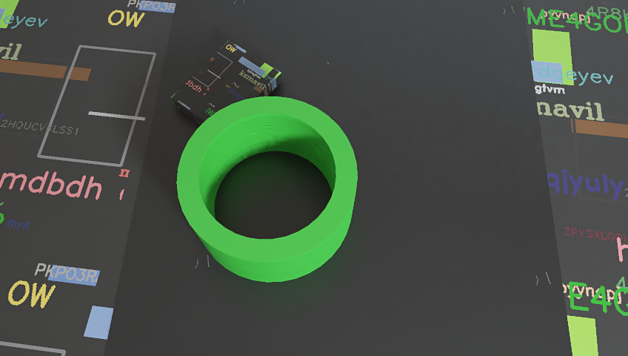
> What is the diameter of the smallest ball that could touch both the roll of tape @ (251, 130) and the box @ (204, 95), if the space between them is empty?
6mm
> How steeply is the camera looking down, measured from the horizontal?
66°
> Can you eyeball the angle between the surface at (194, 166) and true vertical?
90°
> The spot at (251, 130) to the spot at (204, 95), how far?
57mm
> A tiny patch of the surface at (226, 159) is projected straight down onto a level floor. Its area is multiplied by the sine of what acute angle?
0°
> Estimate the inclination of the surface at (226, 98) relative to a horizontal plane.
0°
